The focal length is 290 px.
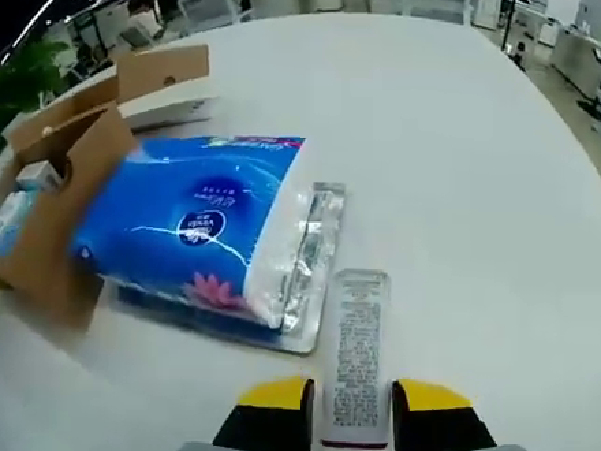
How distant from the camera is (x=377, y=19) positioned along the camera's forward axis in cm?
55.9

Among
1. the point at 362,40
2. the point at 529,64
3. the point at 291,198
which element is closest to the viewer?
the point at 291,198

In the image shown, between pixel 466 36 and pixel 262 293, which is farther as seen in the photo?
pixel 466 36

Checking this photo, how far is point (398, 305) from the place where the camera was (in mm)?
149

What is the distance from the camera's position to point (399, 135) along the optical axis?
24.1 cm

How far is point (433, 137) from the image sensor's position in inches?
9.27

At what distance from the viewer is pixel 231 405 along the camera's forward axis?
130 millimetres

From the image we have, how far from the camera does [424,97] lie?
0.283 m

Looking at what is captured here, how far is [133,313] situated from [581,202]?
0.382m

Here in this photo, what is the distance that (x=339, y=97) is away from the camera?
29.6cm

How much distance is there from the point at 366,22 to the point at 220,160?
62.2 cm

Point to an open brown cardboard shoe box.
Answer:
[63,181]

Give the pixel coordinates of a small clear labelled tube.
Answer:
(357, 357)

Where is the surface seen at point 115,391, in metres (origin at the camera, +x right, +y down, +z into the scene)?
(-0.131, 0.105, 0.141)

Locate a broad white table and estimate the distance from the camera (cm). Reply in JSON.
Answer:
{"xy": [488, 193], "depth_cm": 18.8}

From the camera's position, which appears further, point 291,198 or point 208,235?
point 291,198

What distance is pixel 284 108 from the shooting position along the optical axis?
295mm

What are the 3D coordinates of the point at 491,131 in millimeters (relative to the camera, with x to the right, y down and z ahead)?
(189, -102, 236)

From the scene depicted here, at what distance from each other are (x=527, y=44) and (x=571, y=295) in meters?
3.866

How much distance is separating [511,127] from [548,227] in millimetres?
141
